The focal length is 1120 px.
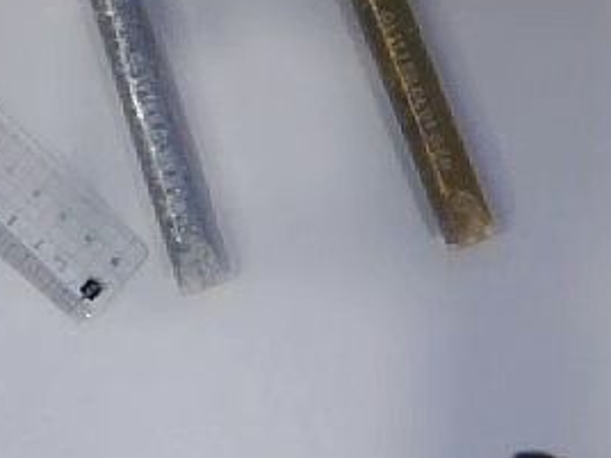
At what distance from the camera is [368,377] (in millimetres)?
327

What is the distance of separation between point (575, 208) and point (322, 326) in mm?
79

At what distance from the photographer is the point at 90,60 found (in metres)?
0.316

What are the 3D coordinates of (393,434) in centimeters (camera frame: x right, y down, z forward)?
(2.6, 6.0, 32.9)

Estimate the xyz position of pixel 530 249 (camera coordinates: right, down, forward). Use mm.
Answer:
(64, 6, 324)

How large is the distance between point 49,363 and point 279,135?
0.313ft

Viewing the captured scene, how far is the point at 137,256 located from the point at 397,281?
76 millimetres

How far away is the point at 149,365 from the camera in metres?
0.326

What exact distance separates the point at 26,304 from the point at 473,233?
130 millimetres

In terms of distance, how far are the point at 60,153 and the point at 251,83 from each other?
5.9 cm

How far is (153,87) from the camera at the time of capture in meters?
0.306

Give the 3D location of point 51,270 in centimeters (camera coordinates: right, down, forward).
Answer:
(-7.4, 1.2, 32.1)

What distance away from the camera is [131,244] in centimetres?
32.2

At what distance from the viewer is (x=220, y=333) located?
0.325 m

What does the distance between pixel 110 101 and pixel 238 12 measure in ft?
0.145

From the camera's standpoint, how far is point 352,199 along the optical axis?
32.2cm

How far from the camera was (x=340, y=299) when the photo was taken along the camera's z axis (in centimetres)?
32.5

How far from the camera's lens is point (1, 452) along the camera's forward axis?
0.328m
